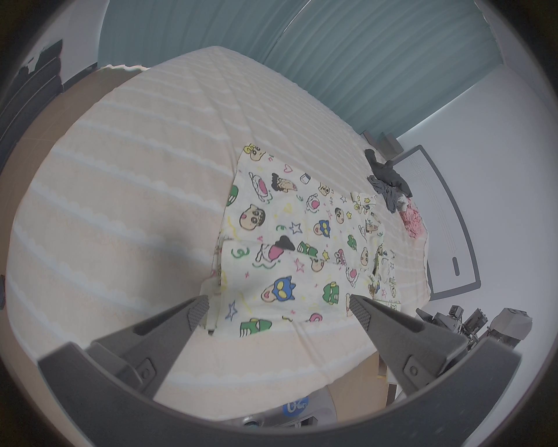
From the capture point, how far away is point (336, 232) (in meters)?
0.36

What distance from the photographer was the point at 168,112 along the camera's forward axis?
228 millimetres

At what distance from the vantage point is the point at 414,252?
2.545 feet

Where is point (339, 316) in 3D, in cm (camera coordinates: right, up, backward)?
(12.2, -18.7, -26.2)

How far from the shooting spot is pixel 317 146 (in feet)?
1.65

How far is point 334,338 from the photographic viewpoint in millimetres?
236

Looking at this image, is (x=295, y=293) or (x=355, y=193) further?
(x=355, y=193)

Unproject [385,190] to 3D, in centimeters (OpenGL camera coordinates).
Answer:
(59.6, 18.3, -72.4)

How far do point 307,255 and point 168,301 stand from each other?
21.2 centimetres

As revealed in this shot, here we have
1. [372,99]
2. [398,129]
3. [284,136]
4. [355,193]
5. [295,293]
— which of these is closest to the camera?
[295,293]

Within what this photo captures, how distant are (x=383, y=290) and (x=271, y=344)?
0.33 meters

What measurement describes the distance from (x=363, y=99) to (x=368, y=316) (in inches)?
69.98

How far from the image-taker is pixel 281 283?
20.5 cm

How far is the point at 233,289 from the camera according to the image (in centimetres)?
16.6

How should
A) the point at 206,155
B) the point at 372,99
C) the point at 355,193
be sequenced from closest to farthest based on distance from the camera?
the point at 206,155 < the point at 355,193 < the point at 372,99

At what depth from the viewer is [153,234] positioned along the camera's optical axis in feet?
0.52

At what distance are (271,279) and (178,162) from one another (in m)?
0.23

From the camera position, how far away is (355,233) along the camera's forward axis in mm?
412

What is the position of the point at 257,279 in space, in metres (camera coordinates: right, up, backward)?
(-0.028, -0.072, -0.186)

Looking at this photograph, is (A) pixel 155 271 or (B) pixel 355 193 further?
(B) pixel 355 193

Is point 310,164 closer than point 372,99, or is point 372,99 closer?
point 310,164

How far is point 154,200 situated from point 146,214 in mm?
24

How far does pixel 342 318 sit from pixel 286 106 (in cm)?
73.2
